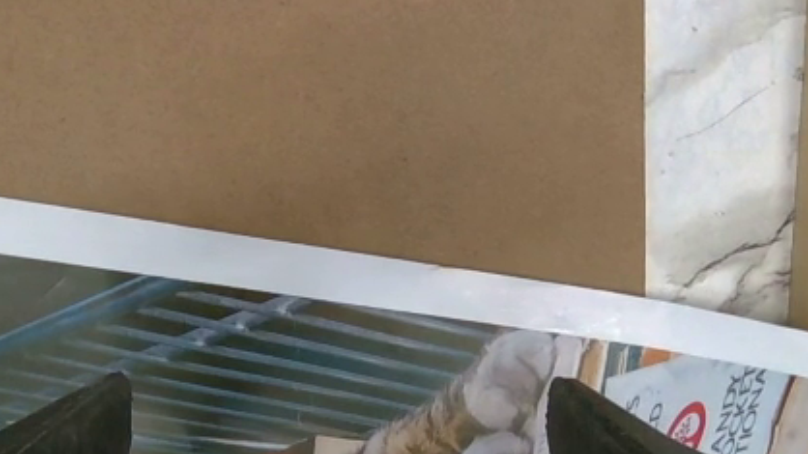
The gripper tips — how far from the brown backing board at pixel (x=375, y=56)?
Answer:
115 millimeters
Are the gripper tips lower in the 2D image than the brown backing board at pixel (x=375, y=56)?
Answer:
yes
